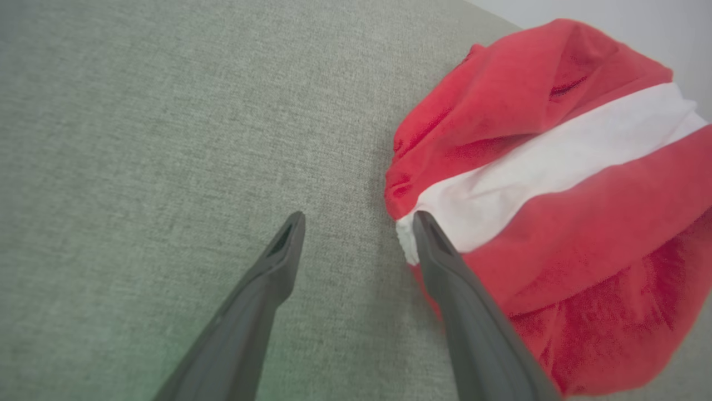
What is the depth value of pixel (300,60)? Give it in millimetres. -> 147
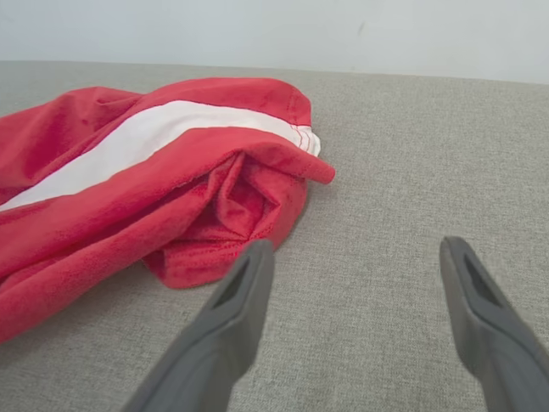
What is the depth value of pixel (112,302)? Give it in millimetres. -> 242
